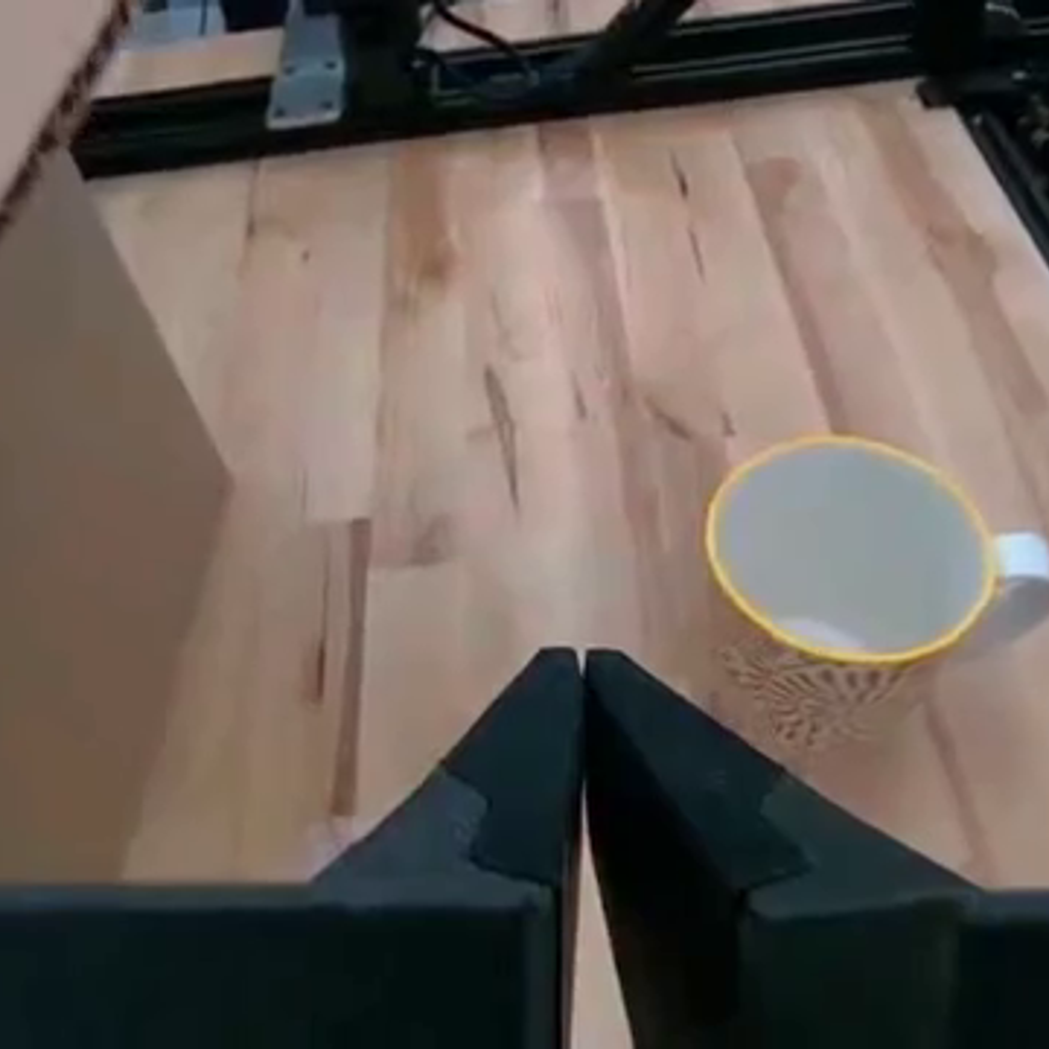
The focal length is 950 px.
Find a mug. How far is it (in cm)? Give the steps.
Location: (872, 581)
Edge pixels: (720, 658), (962, 495)
Size in pixels = sqrt((962 - 720)^2 + (658 - 495)^2) = 292 px
True size: about 9.2 cm
Distance from the camera = focal length * true size / size in pixels = 950 * 9.2 / 292 = 29.9 cm
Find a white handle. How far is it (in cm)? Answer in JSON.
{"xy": [1027, 598], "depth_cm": 29.8}
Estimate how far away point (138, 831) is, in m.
0.361
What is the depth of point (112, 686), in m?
0.350
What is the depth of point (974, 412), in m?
0.453
